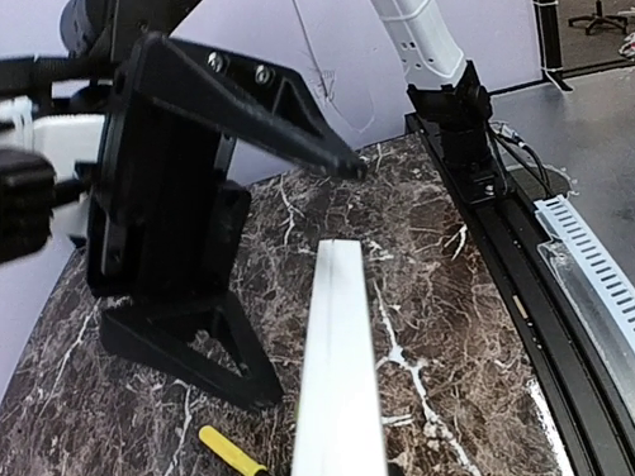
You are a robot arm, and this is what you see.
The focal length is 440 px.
- pixel (x=572, y=157) camera range: 0.510 m
- viewer distance to pixel (x=557, y=410): 0.285 m
- pixel (x=255, y=253) → pixel (x=126, y=185) length: 0.432 m
- depth at pixel (x=126, y=185): 0.148 m
- estimated depth of pixel (x=51, y=305): 0.671 m
